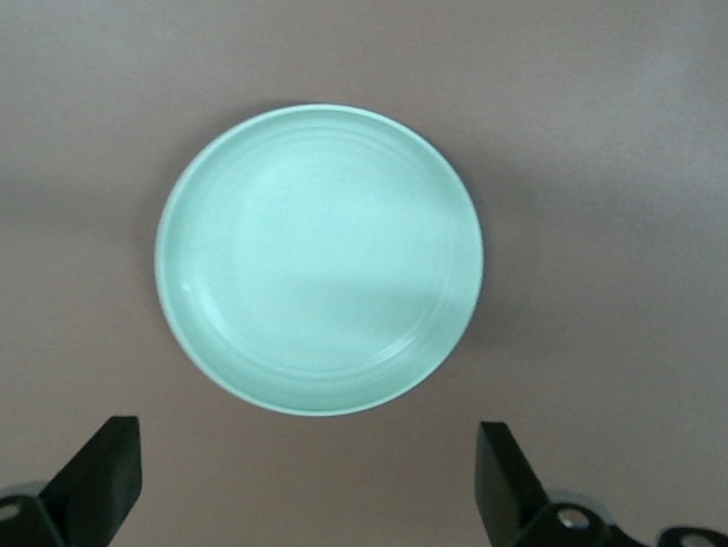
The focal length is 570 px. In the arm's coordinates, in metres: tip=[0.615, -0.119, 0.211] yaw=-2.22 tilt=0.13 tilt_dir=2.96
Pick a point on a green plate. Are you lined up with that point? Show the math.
Green plate: pixel (319, 260)
Where the gripper would land: (309, 262)
Error right in the image ≈ 0.007 m
Error up in the image ≈ 0.001 m
Image right, in the arm's axes = (cos(yaw), sin(yaw)) = (cos(-2.22), sin(-2.22)) = (-0.605, -0.797)
Image up, in the arm's axes = (-sin(yaw), cos(yaw)) = (0.797, -0.605)
Move = error right × image right + error up × image up = 0.007 × (-0.605, -0.797) + 0.001 × (0.797, -0.605) = (-0.003, -0.006) m
Goal = tip + move = (0.615, -0.119) + (-0.003, -0.006) = (0.612, -0.125) m
Distance to move = √((-0.003)² + (-0.006)²) = 0.007 m
Lined up (within 0.02 m)? 0.007 < 0.02, so yes
